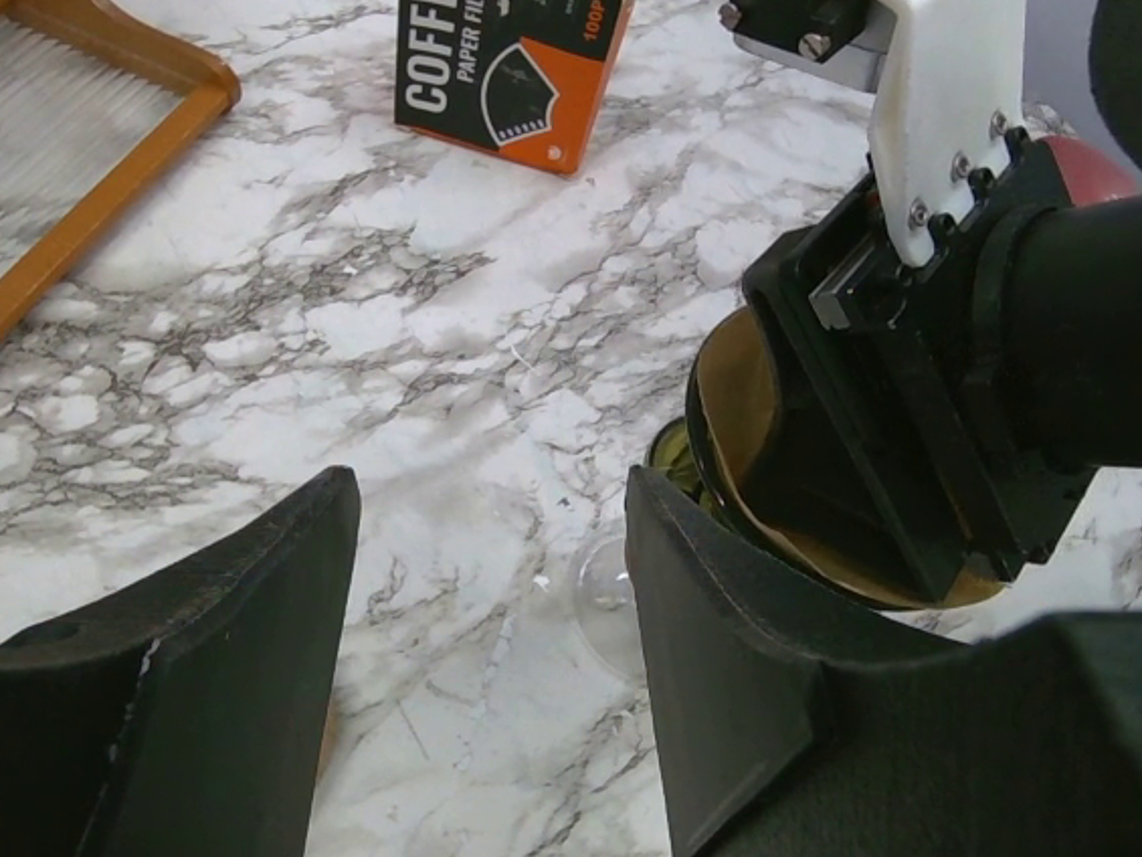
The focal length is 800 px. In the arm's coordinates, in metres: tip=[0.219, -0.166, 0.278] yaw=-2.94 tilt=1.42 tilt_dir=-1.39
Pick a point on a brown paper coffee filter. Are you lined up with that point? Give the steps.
Brown paper coffee filter: at (734, 374)
Going straight down, the gripper lands at: (419, 714)
Offset right in the picture ≈ 0.073 m
Offset up in the picture ≈ 0.059 m
Picture right, in the arm's axes = (cos(yaw), sin(yaw)) = (cos(-2.94), sin(-2.94)) = (-0.980, -0.200)
Picture up, in the arm's axes = (-sin(yaw), cos(yaw)) = (0.200, -0.980)
Move = offset right * picture right + offset up * picture up = 0.073 * (-0.980, -0.200) + 0.059 * (0.200, -0.980) = (-0.060, -0.072) m
Goal = tip + move = (0.219, -0.166) + (-0.060, -0.072) = (0.159, -0.238) m
Length of the move = sqrt((-0.060)^2 + (-0.072)^2) = 0.094 m
Lined up (within 0.02 m)? 0.094 >= 0.02, so no
